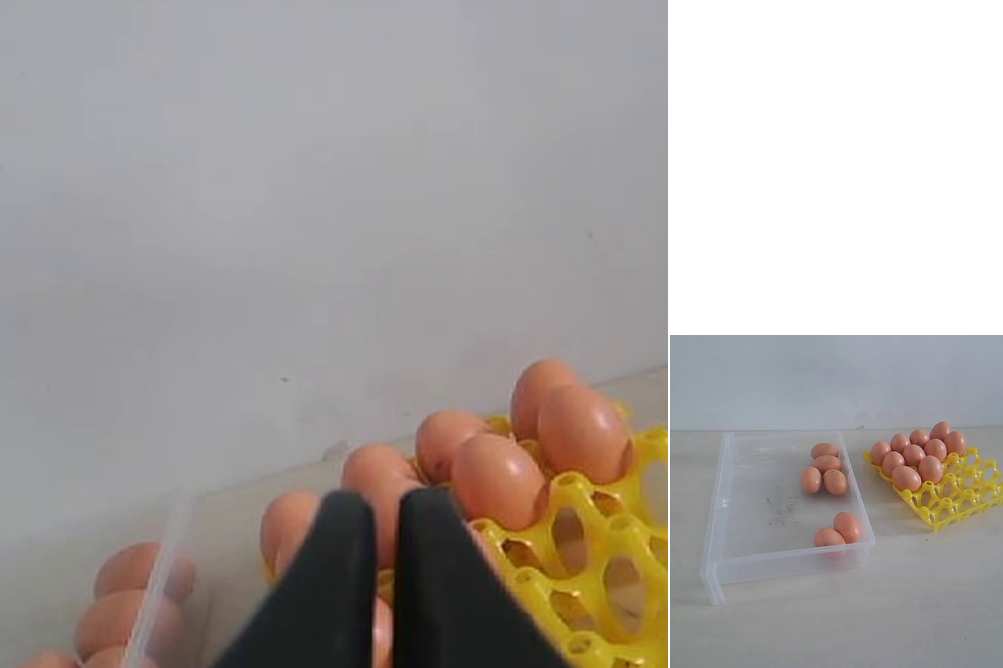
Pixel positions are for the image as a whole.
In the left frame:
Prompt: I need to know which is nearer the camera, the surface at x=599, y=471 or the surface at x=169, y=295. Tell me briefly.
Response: the surface at x=599, y=471

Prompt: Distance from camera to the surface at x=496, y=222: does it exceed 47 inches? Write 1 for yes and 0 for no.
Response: 0

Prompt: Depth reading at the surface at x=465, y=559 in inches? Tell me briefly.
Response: 3.8 inches or so.

